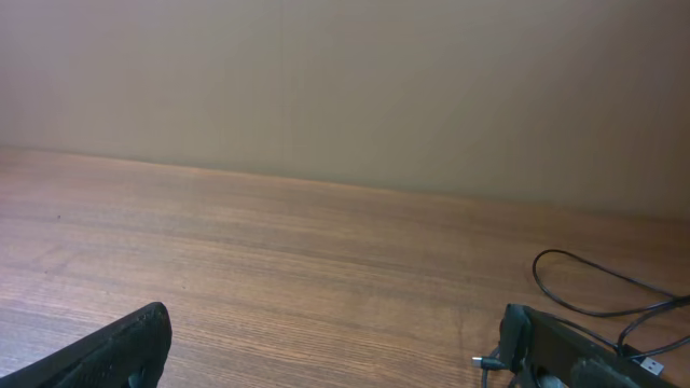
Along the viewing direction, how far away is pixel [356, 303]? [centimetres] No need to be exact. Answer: 37 cm.
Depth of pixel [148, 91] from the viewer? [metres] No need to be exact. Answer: About 0.64 m.
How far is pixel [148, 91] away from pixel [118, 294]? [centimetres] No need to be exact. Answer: Just about 43 cm.
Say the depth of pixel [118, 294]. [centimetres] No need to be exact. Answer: I'd estimate 36 cm.
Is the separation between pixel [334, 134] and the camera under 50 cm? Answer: No.
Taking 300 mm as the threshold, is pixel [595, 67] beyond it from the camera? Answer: Yes.
